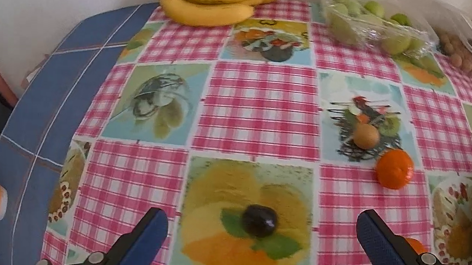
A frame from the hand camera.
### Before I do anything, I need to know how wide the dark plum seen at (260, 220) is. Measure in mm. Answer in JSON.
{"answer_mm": 29}

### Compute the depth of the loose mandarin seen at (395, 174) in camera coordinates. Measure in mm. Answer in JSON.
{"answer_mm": 171}

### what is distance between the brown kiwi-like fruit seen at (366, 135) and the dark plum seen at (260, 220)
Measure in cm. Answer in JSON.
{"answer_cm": 12.7}

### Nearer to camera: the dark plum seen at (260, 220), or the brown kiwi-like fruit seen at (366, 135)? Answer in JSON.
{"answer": "dark plum"}

